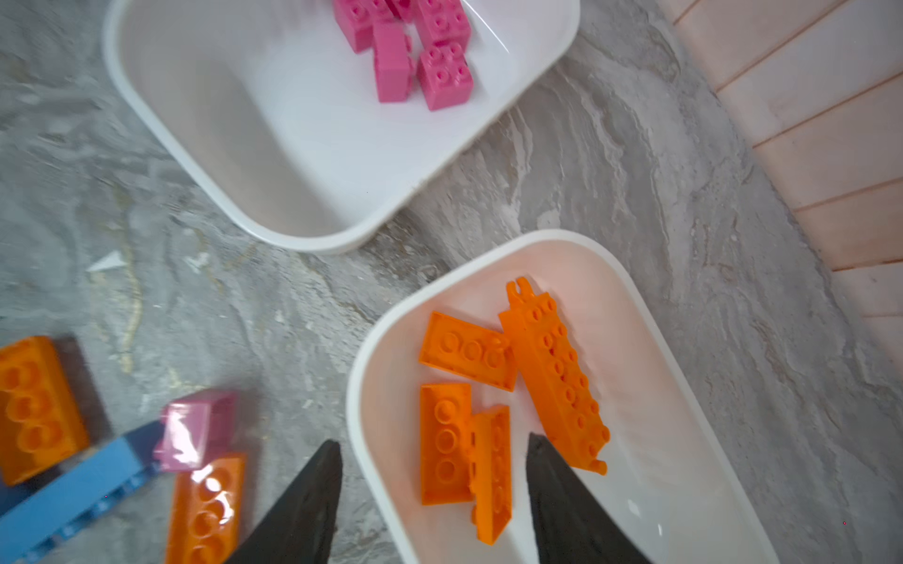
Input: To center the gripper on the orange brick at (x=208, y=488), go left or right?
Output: Left
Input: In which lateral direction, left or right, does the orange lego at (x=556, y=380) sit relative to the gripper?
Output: Right
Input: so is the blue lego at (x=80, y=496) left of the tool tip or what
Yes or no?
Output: Yes
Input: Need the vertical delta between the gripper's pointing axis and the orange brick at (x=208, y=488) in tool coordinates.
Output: 90 mm down
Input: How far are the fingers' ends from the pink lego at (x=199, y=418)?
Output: 135 mm
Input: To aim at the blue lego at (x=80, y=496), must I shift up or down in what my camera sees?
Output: Down
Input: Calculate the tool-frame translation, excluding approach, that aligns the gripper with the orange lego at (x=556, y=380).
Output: 80 mm right / 54 mm down
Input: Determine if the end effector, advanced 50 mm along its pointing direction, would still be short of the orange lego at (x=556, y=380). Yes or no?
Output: Yes
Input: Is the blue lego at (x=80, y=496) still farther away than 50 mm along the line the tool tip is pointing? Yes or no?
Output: No
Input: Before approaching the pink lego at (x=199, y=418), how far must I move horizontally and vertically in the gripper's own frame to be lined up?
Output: 116 mm left / 46 mm down
